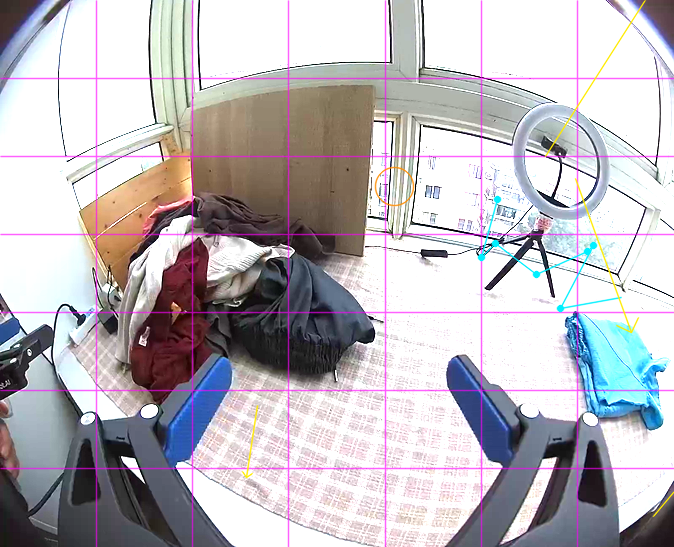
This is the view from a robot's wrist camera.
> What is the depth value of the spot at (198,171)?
Somewhere near 64.5 centimetres.
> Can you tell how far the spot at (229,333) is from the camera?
Roughly 40.2 centimetres.
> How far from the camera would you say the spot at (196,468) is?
The depth is 25.1 centimetres.
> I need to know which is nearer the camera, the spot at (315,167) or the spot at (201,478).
It looks like the spot at (201,478) is nearer.
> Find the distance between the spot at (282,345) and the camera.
Somewhere near 37.4 centimetres.
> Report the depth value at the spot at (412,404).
Somewhere near 33.6 centimetres.
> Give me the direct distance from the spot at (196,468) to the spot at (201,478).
~3.4 centimetres
